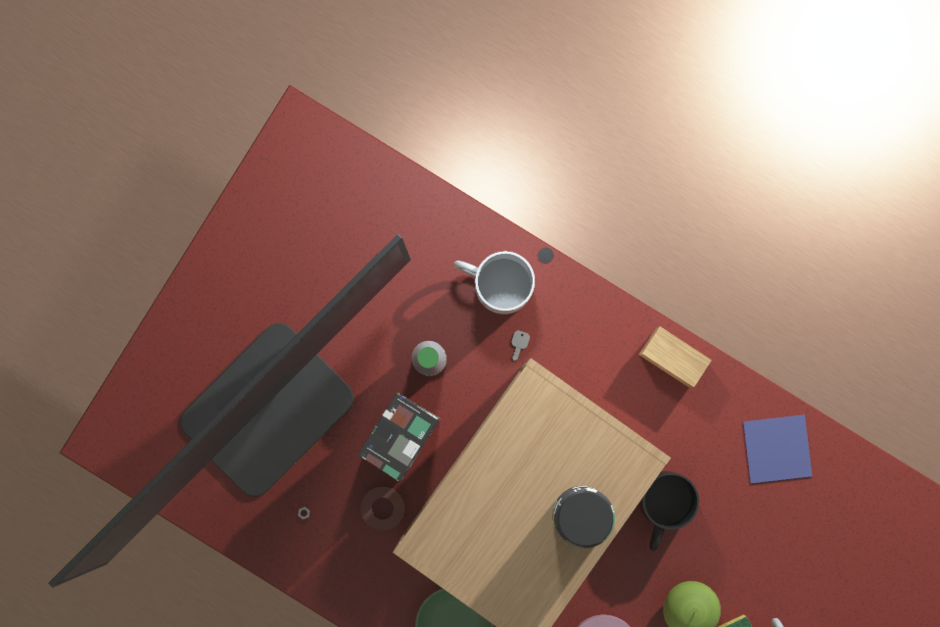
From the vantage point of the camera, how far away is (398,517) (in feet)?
9.899

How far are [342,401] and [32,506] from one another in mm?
883

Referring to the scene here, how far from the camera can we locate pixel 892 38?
3697 millimetres

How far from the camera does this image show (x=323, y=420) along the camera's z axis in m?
3.033

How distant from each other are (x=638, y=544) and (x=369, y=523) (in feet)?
1.299

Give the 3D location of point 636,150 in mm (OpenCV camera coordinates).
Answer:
(298, -291, 3688)

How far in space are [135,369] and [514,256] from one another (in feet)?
1.923

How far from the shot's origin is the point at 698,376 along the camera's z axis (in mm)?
2981

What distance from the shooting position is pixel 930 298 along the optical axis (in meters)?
3.675

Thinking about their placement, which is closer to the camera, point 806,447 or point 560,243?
point 806,447

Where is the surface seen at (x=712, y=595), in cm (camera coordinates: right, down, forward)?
(34.9, 40.5, 297.3)

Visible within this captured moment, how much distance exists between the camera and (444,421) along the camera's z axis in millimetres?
3043

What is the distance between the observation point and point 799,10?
145.63 inches

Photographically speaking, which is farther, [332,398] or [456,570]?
[332,398]

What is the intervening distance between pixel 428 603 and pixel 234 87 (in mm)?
1130

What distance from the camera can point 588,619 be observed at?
300.9 centimetres

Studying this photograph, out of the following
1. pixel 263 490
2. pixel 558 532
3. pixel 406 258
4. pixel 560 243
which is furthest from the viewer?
pixel 560 243
